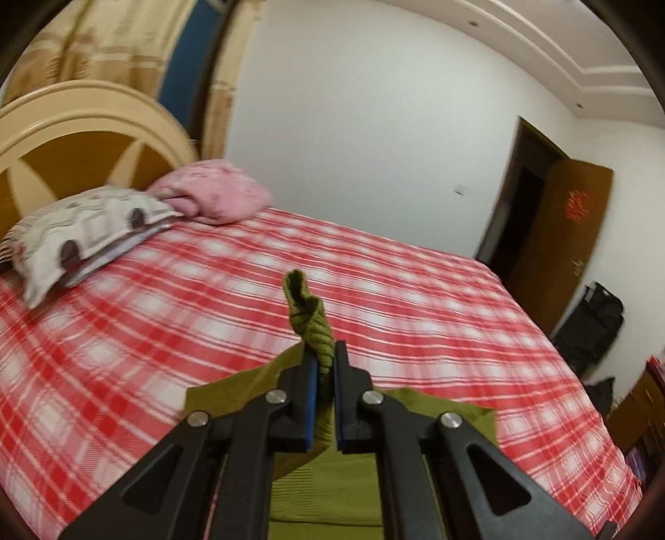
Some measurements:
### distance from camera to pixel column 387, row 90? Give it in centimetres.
153.3 centimetres

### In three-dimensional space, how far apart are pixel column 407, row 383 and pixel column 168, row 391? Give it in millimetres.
417 millimetres

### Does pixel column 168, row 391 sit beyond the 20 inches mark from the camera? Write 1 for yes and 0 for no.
0

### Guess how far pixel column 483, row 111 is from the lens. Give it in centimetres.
155.7 centimetres

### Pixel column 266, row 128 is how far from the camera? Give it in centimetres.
162.0 centimetres

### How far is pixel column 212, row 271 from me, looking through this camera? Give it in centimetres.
60.4 centimetres

